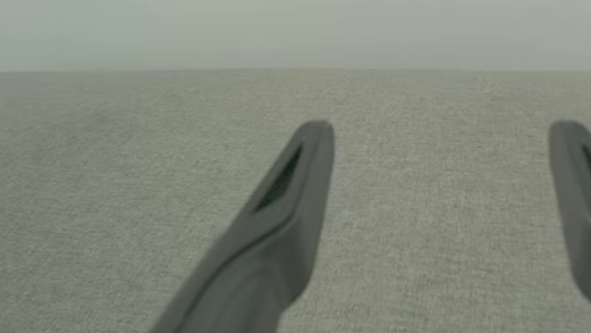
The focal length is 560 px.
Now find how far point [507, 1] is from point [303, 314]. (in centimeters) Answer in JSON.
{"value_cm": 42.0}
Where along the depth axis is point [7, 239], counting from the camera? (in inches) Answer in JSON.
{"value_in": 15.0}
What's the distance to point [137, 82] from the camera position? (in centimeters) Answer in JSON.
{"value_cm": 55.0}
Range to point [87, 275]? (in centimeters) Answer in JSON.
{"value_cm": 33.9}
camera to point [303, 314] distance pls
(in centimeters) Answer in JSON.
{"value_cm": 27.9}
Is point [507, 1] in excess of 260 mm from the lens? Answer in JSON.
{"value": true}
